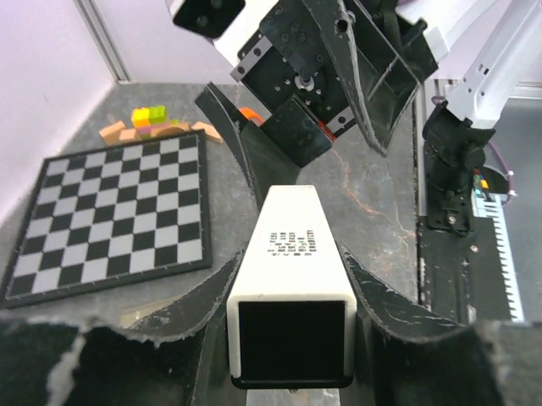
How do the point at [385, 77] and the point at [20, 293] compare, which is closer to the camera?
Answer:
the point at [385, 77]
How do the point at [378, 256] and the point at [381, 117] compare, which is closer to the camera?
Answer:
the point at [381, 117]
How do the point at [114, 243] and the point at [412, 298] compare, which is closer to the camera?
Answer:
the point at [412, 298]
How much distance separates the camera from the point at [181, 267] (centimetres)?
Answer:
54.5 centimeters
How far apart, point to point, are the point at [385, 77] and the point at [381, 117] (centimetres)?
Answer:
4.0 centimeters
